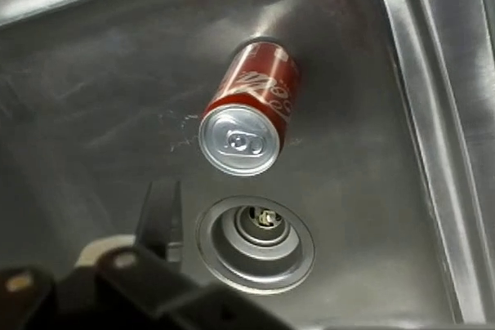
Input: Quick one: depth of the can seen at column 247, row 112?
Output: 37.4 centimetres
Input: gripper aperture needed for the can seen at column 247, row 112?
Output: 5.1 centimetres
